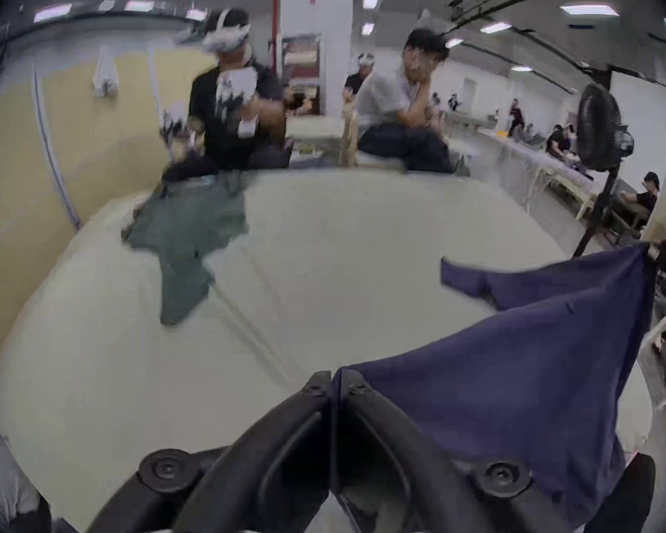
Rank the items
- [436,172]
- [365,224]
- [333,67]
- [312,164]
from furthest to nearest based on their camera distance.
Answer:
1. [333,67]
2. [312,164]
3. [436,172]
4. [365,224]

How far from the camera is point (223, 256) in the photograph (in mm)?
524

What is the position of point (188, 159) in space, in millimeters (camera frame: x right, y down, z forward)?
(-669, -504, 921)

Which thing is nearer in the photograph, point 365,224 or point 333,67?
point 365,224

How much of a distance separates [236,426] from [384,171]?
0.96m

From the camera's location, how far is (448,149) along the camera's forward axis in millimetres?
1045

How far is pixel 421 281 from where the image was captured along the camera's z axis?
1.551 ft

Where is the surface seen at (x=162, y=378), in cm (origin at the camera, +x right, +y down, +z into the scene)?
(-28.2, 18.2, 30.2)

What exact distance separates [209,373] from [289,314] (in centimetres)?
16.9

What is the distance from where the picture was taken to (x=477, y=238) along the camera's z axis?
23.55 inches

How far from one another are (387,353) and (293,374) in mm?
149

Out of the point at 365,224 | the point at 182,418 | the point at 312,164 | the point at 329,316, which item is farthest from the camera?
the point at 312,164

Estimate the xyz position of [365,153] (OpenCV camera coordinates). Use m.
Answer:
(0.183, -0.633, 1.250)

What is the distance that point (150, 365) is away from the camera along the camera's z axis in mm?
315

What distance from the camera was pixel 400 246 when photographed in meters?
0.56

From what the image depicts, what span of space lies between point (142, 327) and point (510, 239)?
97.3 centimetres

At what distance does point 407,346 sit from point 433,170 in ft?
3.36

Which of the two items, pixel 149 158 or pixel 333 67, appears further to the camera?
pixel 333 67

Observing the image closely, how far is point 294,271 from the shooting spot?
0.49 meters

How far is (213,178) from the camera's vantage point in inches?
34.45

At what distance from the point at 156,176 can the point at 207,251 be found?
154.2cm

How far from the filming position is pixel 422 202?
0.73 meters
